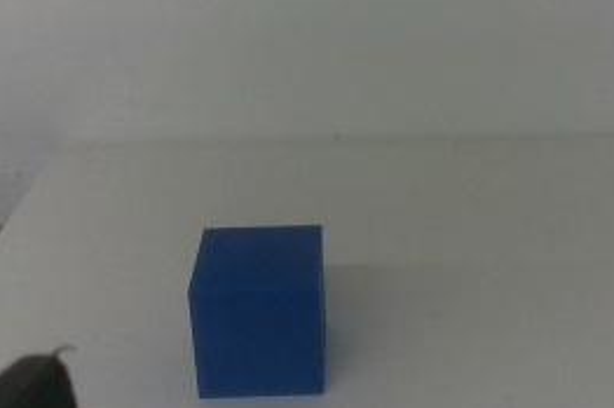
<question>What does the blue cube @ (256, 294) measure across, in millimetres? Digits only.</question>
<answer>50</answer>
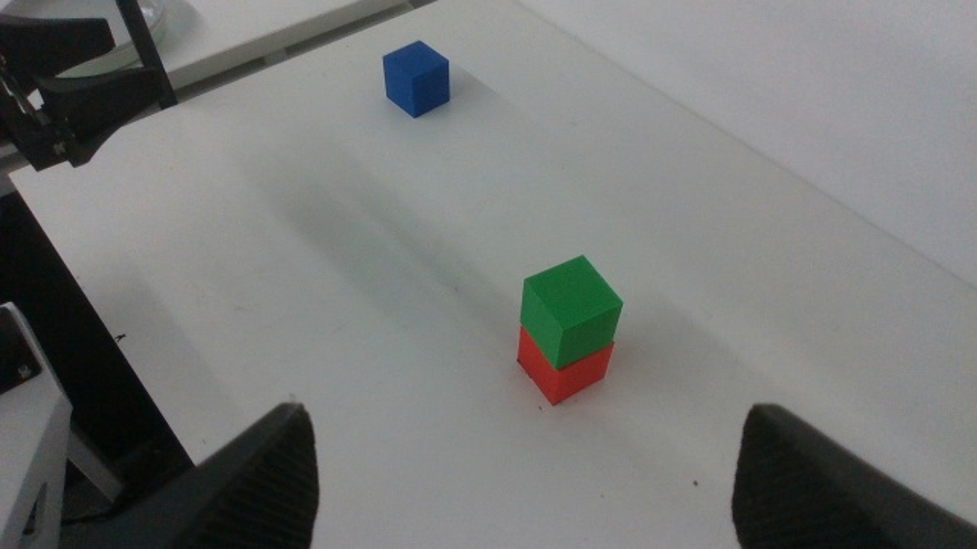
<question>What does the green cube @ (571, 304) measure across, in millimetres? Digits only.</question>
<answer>69</answer>
